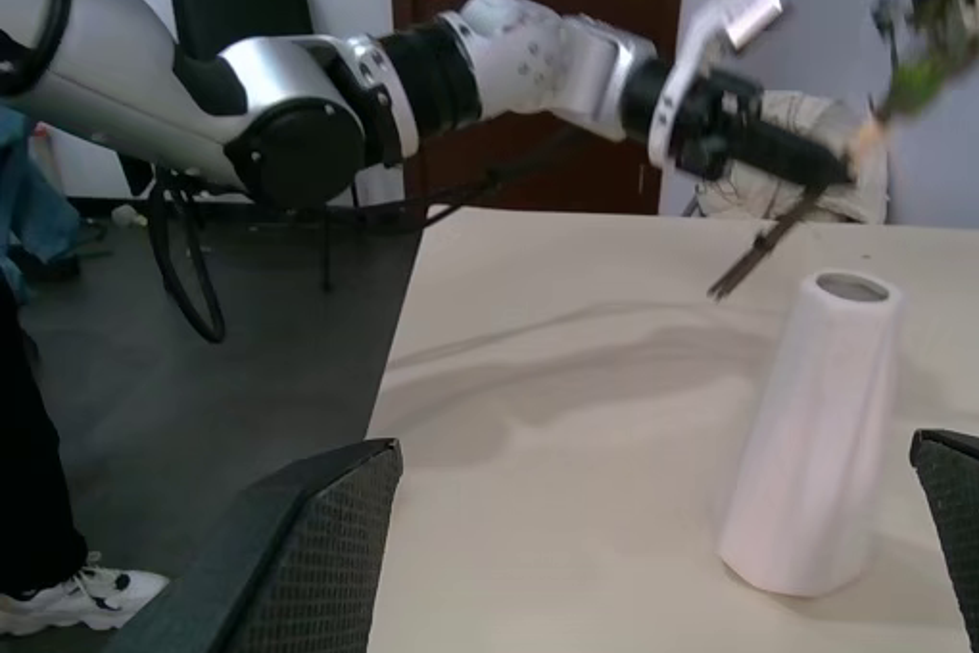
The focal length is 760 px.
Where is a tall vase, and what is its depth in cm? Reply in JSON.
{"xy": [816, 427], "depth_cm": 31.7}
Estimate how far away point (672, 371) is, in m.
0.523
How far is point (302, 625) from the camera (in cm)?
7.0
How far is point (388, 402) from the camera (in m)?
0.464
